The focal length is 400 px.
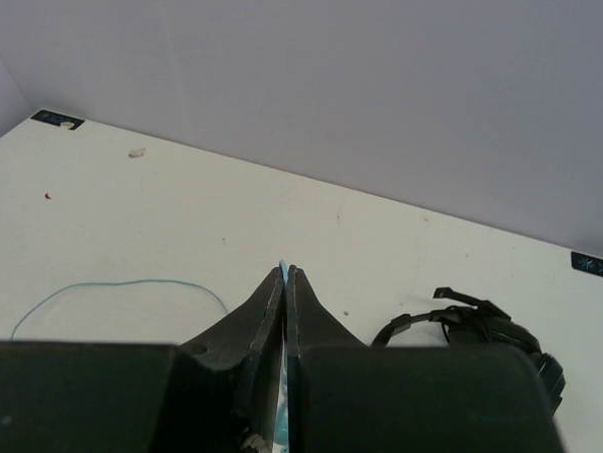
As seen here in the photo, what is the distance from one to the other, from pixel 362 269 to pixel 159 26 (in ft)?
1.473

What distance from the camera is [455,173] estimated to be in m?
0.558

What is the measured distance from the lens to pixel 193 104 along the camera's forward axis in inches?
25.64

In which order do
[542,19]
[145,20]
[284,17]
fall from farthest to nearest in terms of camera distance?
[145,20] → [284,17] → [542,19]

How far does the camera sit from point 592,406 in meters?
0.428

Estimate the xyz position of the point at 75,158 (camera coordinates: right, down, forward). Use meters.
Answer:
(-0.399, -0.119, 0.701)

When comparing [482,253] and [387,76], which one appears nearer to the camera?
[387,76]

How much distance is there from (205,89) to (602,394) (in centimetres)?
65.8

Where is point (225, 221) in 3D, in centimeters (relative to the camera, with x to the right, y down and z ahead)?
(-11.4, -0.7, 60.5)

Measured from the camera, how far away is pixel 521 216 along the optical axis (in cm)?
56.8

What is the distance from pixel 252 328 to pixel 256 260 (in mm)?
473

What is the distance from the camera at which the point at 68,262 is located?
0.557m

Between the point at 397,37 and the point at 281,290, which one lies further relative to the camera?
the point at 397,37

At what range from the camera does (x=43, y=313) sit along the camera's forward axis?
0.506 metres

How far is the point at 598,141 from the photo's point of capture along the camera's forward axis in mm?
458

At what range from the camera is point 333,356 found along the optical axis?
3.4cm

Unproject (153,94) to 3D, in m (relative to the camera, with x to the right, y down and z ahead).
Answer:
(-0.248, -0.221, 0.670)

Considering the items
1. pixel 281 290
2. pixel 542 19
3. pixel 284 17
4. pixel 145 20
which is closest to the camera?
pixel 281 290

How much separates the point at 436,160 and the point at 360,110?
127mm

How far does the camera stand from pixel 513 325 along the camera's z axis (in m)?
0.419

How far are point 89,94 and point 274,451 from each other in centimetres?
80.4

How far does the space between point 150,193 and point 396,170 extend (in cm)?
39.1

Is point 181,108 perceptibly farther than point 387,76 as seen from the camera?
Yes
